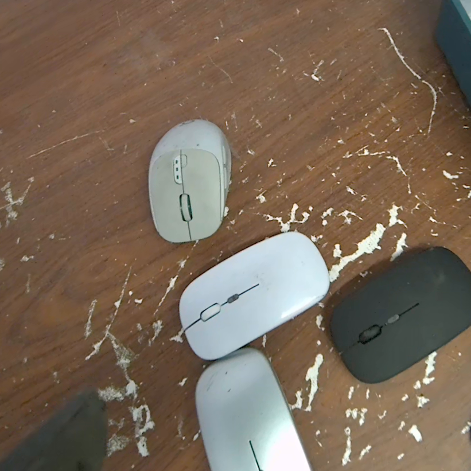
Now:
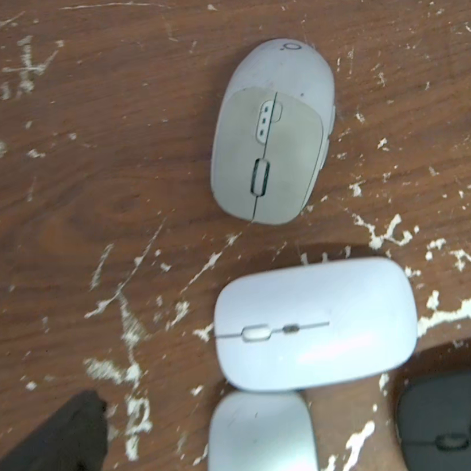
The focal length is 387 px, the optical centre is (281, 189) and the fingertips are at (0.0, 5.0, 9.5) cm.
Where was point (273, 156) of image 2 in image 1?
[190, 189]
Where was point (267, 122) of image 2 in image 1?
[179, 169]
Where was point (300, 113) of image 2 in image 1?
[200, 156]
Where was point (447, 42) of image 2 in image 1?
[295, 87]
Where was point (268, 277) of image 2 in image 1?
[209, 272]
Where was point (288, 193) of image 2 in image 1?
[208, 210]
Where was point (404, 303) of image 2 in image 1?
[311, 255]
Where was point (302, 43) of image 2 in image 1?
[197, 119]
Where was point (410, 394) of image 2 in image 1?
[334, 316]
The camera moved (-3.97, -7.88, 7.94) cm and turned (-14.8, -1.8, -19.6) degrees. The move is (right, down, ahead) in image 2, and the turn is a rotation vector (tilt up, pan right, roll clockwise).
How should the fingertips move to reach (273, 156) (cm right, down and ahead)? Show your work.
In image 1: (190, 189)
Lens distortion: small
With the camera's turn undone = (190, 189) rotated by (14.8, 1.8, 19.6) degrees = (222, 59)
Parallax in y = 59 - 156 = -97 px
Pixels from centre = 59 - 189 = -130 px
Depth = (focal length * move down - pixels from centre * move ahead) / parallax = (387 * (-7.88) - (-130) * 7.94) / (-97) = (-3049.56 - (-1032.2)) / (-97) = -2017.36 / (-97) = 20.8 cm
Right of the camera ≈ -0.4 cm
Down from the camera ≈ -1.6 cm
From the fingertips = (right, down, depth) - fingertips = (-0.4, -1.6, 20.8) - (0.0, 5.0, 9.5) = (-0.4, -6.6, 11.3) cm
Would the fingertips close on that exact spot? no
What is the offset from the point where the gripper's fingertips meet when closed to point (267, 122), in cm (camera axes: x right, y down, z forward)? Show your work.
In image 1: (179, 169)
Lens distortion: small
With the camera's turn undone = (179, 169) rotated by (14.8, 1.8, 19.6) degrees = (217, 34)
Parallax in y = 34 - 122 = -88 px
Pixels from centre = 34 - 189 = -155 px
Depth = (focal length * move down - pixels from centre * move ahead) / parallax = (387 * (-7.88) - (-155) * 7.94) / (-88) = (-3049.56 - (-1230.7)) / (-88) = -1818.86 / (-88) = 20.7 cm
Right of the camera ≈ -0.7 cm
Down from the camera ≈ -3.3 cm
From the fingertips = (right, down, depth) - fingertips = (-0.7, -3.3, 20.7) - (0.0, 5.0, 9.5) = (-0.7, -8.3, 11.2) cm
Would the fingertips close on that exact spot? no
